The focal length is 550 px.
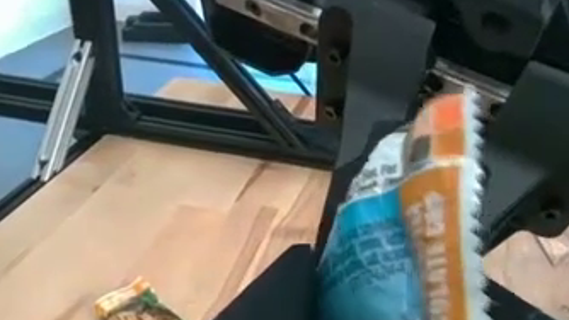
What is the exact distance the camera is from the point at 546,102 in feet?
0.423

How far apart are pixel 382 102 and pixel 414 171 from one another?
63mm

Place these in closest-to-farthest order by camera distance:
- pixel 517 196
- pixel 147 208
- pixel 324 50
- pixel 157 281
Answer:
1. pixel 517 196
2. pixel 324 50
3. pixel 157 281
4. pixel 147 208

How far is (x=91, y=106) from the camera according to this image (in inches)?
24.17

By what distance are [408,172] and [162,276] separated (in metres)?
0.395

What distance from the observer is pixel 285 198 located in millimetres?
553

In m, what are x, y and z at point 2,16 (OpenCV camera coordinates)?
(-1.361, -0.697, 2.746)

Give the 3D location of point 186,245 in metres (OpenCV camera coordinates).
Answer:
(-0.084, 0.075, 0.484)

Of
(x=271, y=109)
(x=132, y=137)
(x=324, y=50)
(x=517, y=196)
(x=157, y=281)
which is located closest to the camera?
(x=517, y=196)

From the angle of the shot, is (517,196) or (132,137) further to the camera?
(132,137)

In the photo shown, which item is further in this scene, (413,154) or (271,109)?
(271,109)

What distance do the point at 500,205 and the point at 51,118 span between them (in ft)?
1.725

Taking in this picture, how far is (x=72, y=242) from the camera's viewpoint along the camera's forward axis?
0.483 metres

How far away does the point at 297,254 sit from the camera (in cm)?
9.8

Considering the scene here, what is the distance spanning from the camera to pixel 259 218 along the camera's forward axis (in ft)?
1.705

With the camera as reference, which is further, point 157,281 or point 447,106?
point 157,281

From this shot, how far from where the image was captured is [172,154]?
624mm

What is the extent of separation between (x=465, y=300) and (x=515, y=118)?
2.93 inches

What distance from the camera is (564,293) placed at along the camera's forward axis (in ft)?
1.437

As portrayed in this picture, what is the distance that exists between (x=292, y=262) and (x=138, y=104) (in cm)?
59.4

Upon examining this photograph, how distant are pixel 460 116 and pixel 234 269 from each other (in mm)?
392

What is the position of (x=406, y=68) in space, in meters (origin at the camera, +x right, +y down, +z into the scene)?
(0.031, -0.023, 0.138)

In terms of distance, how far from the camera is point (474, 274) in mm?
73
